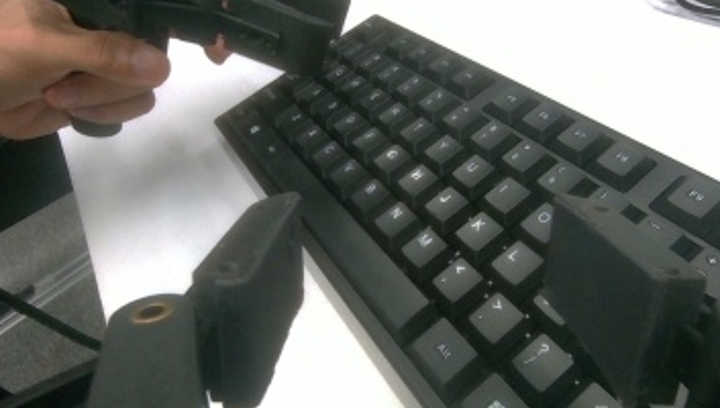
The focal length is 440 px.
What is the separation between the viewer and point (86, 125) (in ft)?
0.807

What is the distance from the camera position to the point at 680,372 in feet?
0.221

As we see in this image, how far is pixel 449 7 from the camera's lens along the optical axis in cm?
30.9

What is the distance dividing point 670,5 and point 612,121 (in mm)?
104

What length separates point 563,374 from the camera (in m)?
0.125

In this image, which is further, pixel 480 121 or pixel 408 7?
pixel 408 7

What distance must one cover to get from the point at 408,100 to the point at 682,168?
12.2 cm

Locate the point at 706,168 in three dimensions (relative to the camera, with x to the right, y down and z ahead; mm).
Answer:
(143, -15, 174)

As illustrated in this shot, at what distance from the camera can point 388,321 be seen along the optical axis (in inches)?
6.14

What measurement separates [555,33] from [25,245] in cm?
155.5

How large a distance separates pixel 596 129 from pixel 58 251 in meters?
1.462

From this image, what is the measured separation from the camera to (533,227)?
0.157m

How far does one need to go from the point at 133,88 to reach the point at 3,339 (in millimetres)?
1265

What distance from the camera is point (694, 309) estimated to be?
6.6cm

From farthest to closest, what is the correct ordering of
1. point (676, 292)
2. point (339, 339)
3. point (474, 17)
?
point (474, 17), point (339, 339), point (676, 292)

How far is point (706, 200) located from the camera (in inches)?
5.57

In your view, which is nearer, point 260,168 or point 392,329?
point 392,329

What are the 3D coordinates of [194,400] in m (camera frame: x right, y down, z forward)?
(-0.018, 0.022, 0.051)

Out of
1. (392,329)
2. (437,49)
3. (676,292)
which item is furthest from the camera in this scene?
(437,49)

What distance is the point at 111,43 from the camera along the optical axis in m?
0.197

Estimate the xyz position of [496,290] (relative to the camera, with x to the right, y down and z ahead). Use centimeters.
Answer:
(4.8, 3.0, 15.4)

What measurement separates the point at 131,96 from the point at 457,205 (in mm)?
175

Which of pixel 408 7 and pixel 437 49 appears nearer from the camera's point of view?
pixel 437 49
